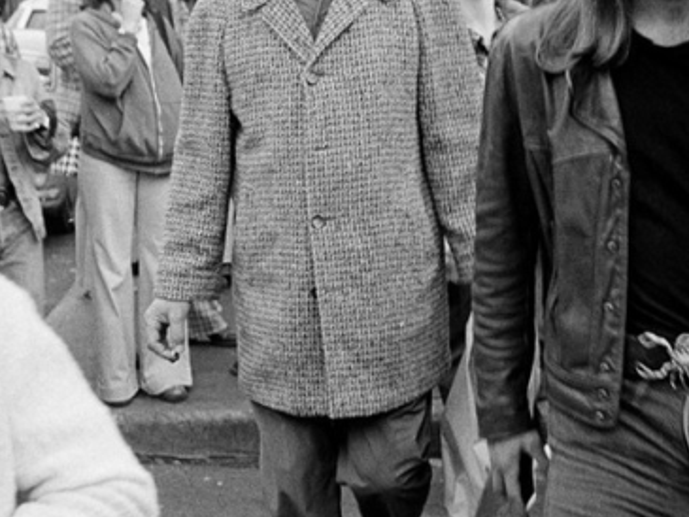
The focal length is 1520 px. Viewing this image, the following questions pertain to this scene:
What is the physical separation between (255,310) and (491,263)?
1.15m

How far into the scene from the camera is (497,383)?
307 cm

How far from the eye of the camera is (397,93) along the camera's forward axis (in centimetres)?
390

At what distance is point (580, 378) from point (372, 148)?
125 centimetres

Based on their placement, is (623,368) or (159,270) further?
(159,270)

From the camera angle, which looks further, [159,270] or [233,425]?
[233,425]

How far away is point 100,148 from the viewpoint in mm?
6390

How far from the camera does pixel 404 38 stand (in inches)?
154

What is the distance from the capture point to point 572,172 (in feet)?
9.09

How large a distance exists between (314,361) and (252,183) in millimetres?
493

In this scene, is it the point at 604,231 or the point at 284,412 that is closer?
the point at 604,231

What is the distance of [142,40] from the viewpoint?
21.3 ft

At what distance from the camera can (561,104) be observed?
279 centimetres

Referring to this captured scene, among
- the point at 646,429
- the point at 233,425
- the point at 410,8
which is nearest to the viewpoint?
the point at 646,429

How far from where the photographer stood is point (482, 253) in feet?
9.94

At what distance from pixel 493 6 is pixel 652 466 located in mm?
3884

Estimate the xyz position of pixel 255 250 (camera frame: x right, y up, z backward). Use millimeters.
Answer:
(-234, 22, -3994)

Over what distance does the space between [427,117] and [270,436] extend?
0.94 meters

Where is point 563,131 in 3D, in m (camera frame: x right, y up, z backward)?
(0.39, 0.23, -2.78)

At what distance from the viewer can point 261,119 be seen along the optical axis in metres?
3.92

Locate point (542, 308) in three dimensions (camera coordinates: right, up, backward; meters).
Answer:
(0.38, -0.10, -2.99)

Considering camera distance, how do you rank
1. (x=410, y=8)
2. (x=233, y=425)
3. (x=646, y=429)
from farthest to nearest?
1. (x=233, y=425)
2. (x=410, y=8)
3. (x=646, y=429)

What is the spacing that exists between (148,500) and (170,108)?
4645mm
